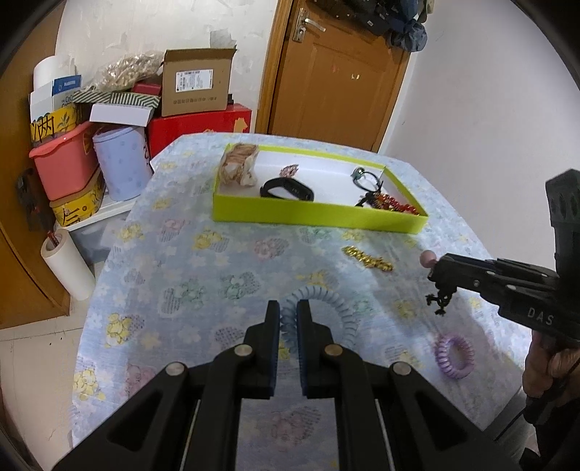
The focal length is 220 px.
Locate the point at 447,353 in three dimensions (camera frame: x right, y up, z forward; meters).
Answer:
(0.155, -0.101, 0.156)

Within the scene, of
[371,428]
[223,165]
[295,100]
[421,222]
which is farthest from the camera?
[295,100]

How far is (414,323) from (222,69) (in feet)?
2.832

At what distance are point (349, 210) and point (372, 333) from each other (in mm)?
133

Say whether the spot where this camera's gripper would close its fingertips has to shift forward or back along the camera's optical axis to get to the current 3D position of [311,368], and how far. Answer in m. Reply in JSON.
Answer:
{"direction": "back", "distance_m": 0.059}

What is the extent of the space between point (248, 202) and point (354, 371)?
0.184m

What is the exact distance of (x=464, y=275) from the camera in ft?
0.403

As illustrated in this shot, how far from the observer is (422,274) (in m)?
0.226

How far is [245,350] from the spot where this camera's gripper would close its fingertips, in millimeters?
56

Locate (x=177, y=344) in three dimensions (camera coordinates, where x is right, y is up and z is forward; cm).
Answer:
(-7.7, -6.7, 13.3)

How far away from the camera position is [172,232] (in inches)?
8.07

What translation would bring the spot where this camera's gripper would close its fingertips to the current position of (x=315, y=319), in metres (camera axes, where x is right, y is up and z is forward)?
(0.023, -0.021, 0.038)

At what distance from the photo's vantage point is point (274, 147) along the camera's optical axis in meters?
0.323

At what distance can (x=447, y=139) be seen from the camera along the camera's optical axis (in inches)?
37.07

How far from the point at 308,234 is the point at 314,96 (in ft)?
3.265

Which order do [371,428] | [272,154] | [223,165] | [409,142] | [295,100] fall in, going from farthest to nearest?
[409,142]
[295,100]
[272,154]
[223,165]
[371,428]

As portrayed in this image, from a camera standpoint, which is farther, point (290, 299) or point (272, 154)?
point (272, 154)

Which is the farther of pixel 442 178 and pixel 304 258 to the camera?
pixel 442 178

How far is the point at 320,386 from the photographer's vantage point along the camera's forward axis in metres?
0.066

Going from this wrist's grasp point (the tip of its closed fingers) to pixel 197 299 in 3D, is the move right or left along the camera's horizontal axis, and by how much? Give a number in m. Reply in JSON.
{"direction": "left", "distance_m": 0.070}

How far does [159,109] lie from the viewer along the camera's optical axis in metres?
0.575

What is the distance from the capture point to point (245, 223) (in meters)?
0.233

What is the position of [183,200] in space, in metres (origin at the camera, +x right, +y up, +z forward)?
(-0.125, 0.057, 0.243)

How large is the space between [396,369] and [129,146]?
786 mm

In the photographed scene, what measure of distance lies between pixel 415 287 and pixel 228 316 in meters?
0.190

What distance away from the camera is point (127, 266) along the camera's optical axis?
0.166 metres
